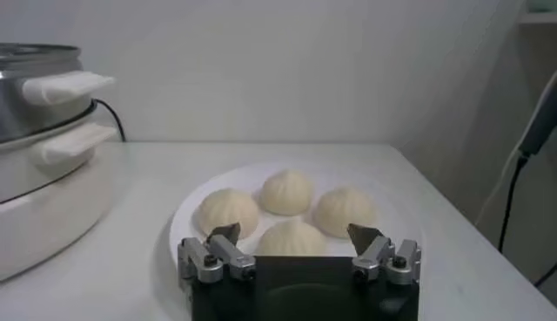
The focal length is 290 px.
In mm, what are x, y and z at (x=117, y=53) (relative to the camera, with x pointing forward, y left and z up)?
(577, 336, 220)

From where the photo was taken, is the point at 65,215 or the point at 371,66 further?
the point at 371,66

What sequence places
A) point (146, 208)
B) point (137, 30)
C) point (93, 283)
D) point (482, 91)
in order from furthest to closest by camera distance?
point (482, 91)
point (137, 30)
point (146, 208)
point (93, 283)

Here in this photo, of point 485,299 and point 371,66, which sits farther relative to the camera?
point 371,66

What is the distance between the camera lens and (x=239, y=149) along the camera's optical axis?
0.679m

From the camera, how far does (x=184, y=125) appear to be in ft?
2.121

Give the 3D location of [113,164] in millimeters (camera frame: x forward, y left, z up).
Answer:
(568, 338, -5)

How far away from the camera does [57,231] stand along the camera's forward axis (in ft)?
1.078

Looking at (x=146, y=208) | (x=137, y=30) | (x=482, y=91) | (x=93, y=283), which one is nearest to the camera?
(x=93, y=283)

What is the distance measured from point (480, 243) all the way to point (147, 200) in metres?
0.515

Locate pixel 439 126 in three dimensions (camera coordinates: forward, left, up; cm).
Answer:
(67.6, -37.7, 8.3)

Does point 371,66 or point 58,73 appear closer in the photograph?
point 58,73

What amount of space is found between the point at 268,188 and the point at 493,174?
0.655 metres

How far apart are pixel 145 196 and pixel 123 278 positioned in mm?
179

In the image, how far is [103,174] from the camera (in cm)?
41.6

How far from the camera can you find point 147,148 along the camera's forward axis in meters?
0.652

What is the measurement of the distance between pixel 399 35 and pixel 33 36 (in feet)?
2.404

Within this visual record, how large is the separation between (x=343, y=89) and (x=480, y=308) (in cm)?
45.8

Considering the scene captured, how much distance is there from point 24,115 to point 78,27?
387 millimetres

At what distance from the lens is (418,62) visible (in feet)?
1.994

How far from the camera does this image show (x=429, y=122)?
67.0 centimetres

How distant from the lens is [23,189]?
11.33 inches

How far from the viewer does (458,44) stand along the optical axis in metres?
0.595
